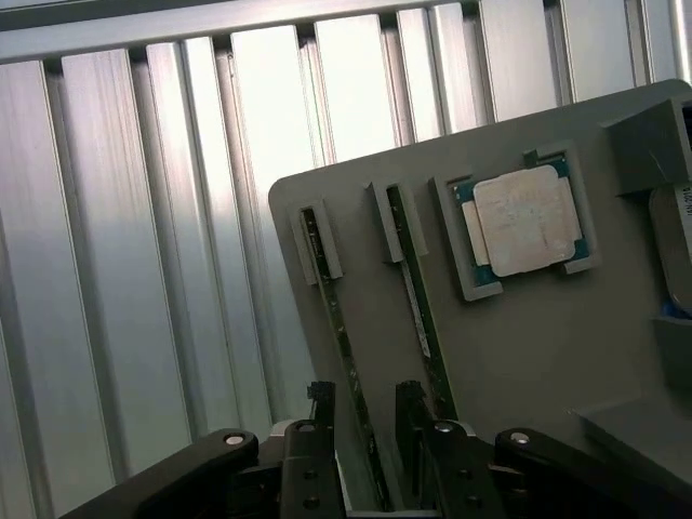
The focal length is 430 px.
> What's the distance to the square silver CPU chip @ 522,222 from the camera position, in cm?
18.5 centimetres
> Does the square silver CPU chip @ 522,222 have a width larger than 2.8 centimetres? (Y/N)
Y
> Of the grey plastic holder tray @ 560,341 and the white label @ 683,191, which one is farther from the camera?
the grey plastic holder tray
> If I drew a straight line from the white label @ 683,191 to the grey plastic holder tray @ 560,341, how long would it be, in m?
0.080 metres
